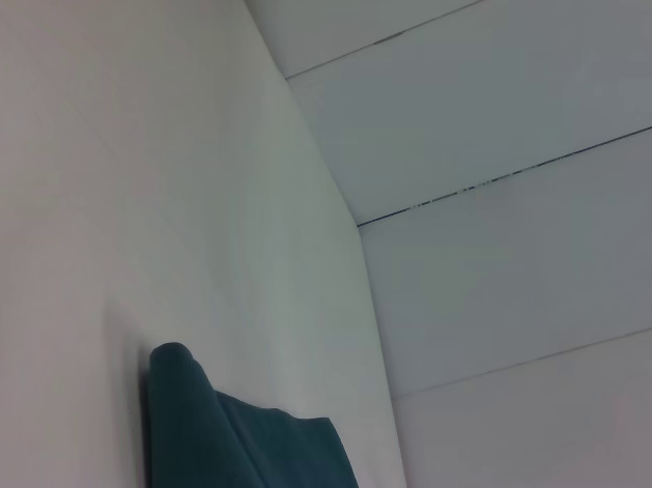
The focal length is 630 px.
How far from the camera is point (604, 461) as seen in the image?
859mm

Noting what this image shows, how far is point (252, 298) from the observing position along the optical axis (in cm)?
52.2

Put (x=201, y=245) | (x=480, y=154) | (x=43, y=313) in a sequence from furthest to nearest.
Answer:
(x=480, y=154)
(x=201, y=245)
(x=43, y=313)

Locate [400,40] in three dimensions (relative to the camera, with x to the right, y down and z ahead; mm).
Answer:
(111, -303, 949)

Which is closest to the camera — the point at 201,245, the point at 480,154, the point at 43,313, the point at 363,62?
the point at 43,313

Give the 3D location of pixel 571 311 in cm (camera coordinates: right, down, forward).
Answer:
(38.4, 10.6, 100.0)

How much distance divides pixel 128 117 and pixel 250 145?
0.266m

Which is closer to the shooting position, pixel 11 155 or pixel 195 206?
pixel 11 155

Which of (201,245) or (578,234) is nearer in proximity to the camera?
(201,245)

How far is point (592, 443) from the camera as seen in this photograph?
87.6 centimetres

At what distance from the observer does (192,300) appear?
410 mm

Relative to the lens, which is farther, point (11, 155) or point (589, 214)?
point (589, 214)

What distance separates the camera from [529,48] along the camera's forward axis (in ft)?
3.249

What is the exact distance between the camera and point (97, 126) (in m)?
0.366

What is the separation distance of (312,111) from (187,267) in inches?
25.48

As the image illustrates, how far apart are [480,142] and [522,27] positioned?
0.214 meters

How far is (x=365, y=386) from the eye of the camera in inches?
33.39

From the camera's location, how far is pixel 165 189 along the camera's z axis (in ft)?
1.400

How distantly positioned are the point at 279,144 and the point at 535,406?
53.1cm

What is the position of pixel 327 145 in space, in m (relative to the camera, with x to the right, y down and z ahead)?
(0.002, -0.168, 1.076)

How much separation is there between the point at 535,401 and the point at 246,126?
1.938ft

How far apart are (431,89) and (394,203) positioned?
0.816ft

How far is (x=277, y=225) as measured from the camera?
670 millimetres
